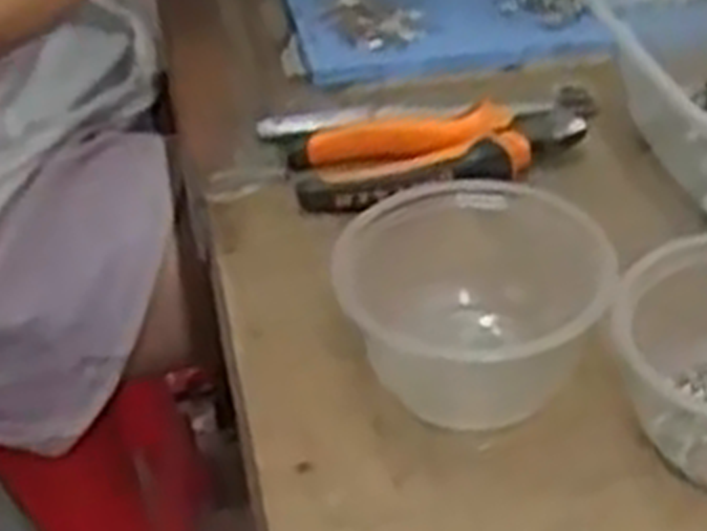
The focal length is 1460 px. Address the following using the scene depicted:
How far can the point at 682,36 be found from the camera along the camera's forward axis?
2.632 ft

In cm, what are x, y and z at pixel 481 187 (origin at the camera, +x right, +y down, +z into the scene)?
(5.6, -3.4, 64.2)

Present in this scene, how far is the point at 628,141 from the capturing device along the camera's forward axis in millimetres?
759

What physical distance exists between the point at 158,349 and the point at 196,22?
0.216m

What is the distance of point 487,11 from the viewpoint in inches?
33.74

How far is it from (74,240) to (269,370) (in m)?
0.354

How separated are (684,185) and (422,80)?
16.6cm

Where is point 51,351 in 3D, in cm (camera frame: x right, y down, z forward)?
(-19.3, 5.6, 96.0)

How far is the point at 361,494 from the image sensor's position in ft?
1.955

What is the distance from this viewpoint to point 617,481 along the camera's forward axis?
58.3 cm

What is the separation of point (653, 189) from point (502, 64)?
136 mm

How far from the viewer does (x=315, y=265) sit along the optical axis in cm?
69.3

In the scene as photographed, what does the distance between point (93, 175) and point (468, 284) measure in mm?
408

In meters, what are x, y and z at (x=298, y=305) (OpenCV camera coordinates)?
(-0.024, 0.018, 0.669)

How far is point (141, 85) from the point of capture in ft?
3.454

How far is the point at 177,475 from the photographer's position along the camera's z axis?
1.442m

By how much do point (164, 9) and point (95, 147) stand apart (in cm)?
10.6

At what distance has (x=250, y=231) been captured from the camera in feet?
2.409
